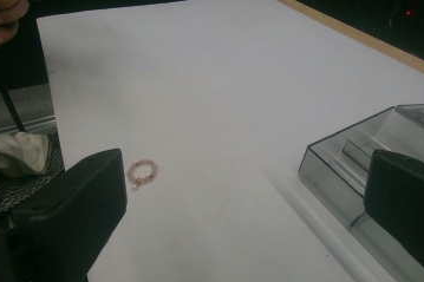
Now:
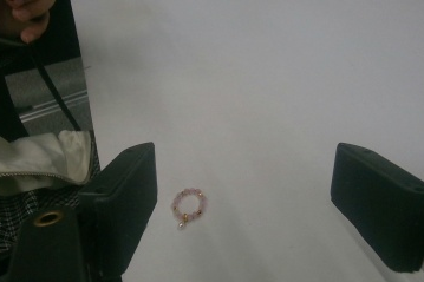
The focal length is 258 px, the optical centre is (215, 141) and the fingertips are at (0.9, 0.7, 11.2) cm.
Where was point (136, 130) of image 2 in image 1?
[96, 119]
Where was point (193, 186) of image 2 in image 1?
[147, 158]
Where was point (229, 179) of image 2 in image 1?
[178, 153]
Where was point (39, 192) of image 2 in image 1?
out of view
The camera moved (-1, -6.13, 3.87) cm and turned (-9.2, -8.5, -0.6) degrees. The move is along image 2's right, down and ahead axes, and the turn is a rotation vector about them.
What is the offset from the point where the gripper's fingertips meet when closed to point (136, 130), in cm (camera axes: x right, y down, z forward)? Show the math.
In image 1: (96, 119)
Lens distortion: small
With the camera's turn undone = (96, 119) rotated by (9.2, 8.5, 0.6) degrees = (138, 78)
Parallax in y = 78 - 130 = -52 px
Pixels from centre = 78 - 141 = -63 px
Depth = (focal length × move down - pixels from centre × move ahead) / parallax = (258 × (-6.13) - (-63) × 3.87) / (-52) = (-1581.54 - (-243.81)) / (-52) = -1337.73 / (-52) = 25.7 cm
Right of the camera = (x - centre x) × depth / focal length = (136 - 215) × 25.7 / 258 = -7.9 cm
Down from the camera = (y - centre y) × depth / focal length = (130 - 141) × 25.7 / 258 = -1.1 cm
Offset = (right, down, depth) - fingertips = (-7.9, -1.1, 25.7) - (0.9, 0.7, 11.2) = (-8.8, -1.8, 14.5) cm
Between the fingers? no
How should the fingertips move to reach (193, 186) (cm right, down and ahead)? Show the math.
In image 1: (147, 158)
Lens distortion: small
With the camera's turn undone = (147, 158) rotated by (9.2, 8.5, 0.6) degrees = (187, 116)
Parallax in y = 116 - 186 = -70 px
Pixels from centre = 116 - 141 = -25 px
Depth = (focal length × move down - pixels from centre × move ahead) / parallax = (258 × (-6.13) - (-25) × 3.87) / (-70) = (-1581.54 - (-96.75)) / (-70) = -1484.79 / (-70) = 21.2 cm
Right of the camera = (x - centre x) × depth / focal length = (193 - 215) × 21.2 / 258 = -1.8 cm
Down from the camera = (y - centre y) × depth / focal length = (186 - 141) × 21.2 / 258 = 3.7 cm
Offset = (right, down, depth) - fingertips = (-1.8, 3.7, 21.2) - (0.9, 0.7, 11.2) = (-2.7, 3.0, 10.0) cm
Between the fingers? no
